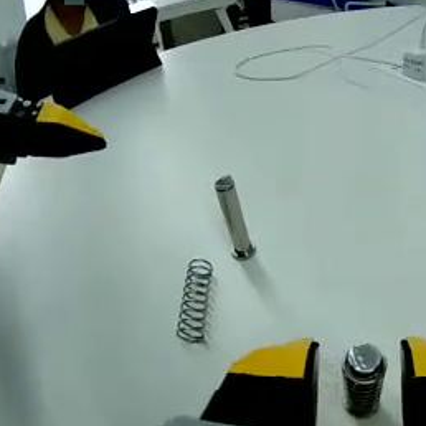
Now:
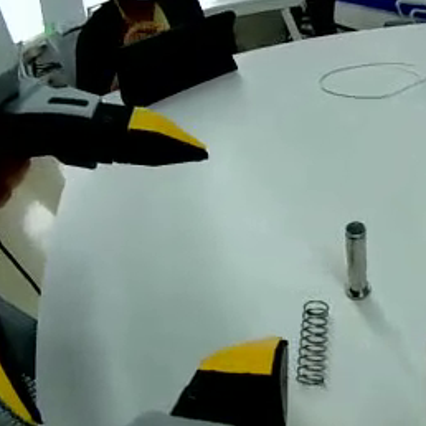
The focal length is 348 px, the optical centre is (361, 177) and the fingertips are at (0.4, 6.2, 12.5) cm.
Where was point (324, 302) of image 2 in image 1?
[208, 262]
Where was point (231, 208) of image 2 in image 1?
[143, 189]
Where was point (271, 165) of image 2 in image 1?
[182, 147]
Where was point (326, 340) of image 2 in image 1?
[208, 299]
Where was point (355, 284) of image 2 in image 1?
[239, 244]
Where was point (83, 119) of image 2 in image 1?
[1, 115]
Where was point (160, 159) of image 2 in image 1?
[68, 151]
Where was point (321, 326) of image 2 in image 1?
[204, 285]
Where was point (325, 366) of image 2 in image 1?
[206, 323]
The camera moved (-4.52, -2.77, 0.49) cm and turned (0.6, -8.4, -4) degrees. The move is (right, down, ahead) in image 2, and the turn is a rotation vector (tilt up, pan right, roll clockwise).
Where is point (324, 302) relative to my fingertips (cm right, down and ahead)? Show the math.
In image 1: (208, 262)
Lens distortion: too large to triangulate
Depth by eye ≈ 20.2 cm
Right of the camera ≈ -2.3 cm
Down from the camera ≈ 7.7 cm
Offset = (right, down, depth) - fingertips = (-2.3, 7.7, 20.2) - (0.4, 6.2, 12.5) = (-2.7, 1.5, 7.7) cm
Would the fingertips close on that exact spot? no
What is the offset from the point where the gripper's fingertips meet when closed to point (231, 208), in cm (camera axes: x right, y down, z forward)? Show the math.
In image 1: (143, 189)
Lens distortion: too large to triangulate
Depth by eye ≈ 29.2 cm
Right of the camera ≈ -11.5 cm
Down from the camera ≈ 2.8 cm
Offset = (right, down, depth) - fingertips = (-11.5, 2.8, 29.2) - (0.4, 6.2, 12.5) = (-11.9, -3.4, 16.7) cm
Would the fingertips close on that exact spot? no
